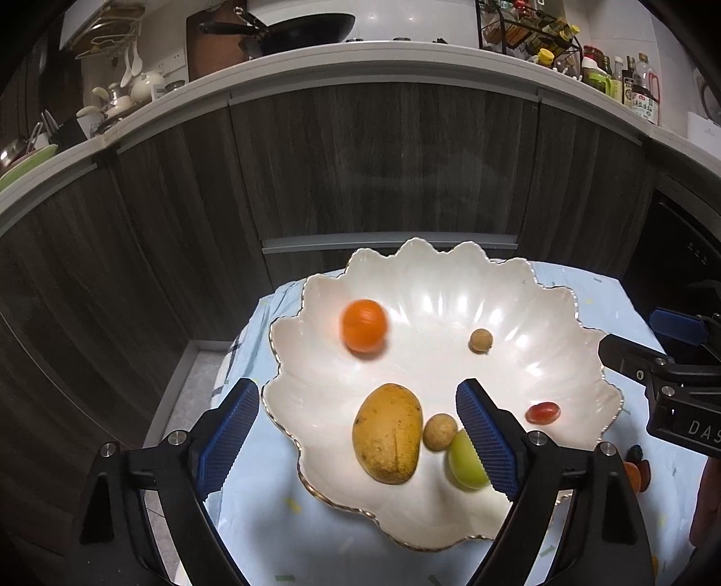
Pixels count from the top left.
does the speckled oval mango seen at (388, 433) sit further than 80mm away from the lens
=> Yes.
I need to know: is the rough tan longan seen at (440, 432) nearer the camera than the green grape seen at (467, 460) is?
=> No.
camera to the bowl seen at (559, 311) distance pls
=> 22.2cm or so.
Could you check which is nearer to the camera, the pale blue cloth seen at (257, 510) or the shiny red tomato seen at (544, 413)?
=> The pale blue cloth sits closer.
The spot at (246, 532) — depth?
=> It's roughly 14.0cm from the lens.
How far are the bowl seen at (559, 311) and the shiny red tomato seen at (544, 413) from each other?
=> Straight line: 10.4cm.
